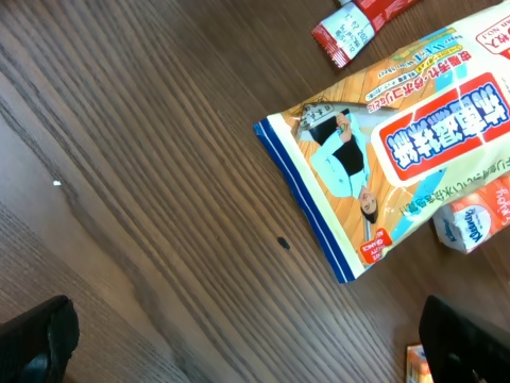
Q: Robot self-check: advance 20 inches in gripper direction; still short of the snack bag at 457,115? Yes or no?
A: No
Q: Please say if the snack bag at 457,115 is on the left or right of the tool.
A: right
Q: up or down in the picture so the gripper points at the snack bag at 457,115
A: up
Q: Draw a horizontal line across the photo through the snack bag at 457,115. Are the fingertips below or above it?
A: Below
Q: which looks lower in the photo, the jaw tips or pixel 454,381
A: Pixel 454,381
